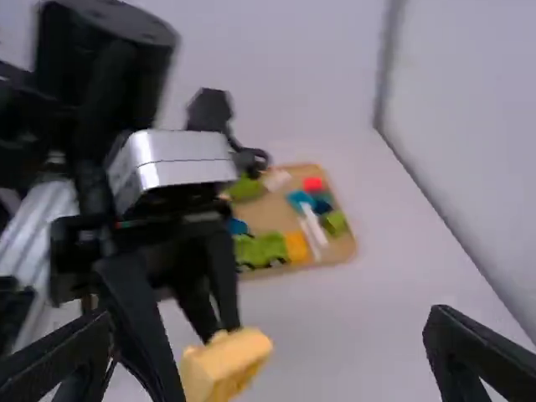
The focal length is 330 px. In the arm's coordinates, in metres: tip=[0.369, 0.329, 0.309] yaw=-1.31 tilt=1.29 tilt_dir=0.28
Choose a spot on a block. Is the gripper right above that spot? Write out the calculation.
Block: at (216, 370)
Where the gripper would land: below the image
Offset right in the image: about -0.025 m
Offset up in the image: about 0.005 m
Image right, in the arm's axes = (cos(yaw), sin(yaw)) = (cos(-1.31), sin(-1.31)) = (0.258, -0.966)
Image up, in the arm's axes = (-sin(yaw), cos(yaw)) = (0.966, 0.258)
Move = offset right * image right + offset up * image up = -0.025 * (0.258, -0.966) + 0.005 * (0.966, 0.258) = (-0.002, 0.025) m
Goal = tip + move = (0.369, 0.329) + (-0.002, 0.025) = (0.367, 0.354) m
Length of the move = sqrt((-0.002)^2 + 0.025^2) = 0.025 m
Lined up (within 0.02 m)? 0.025 >= 0.02, so no
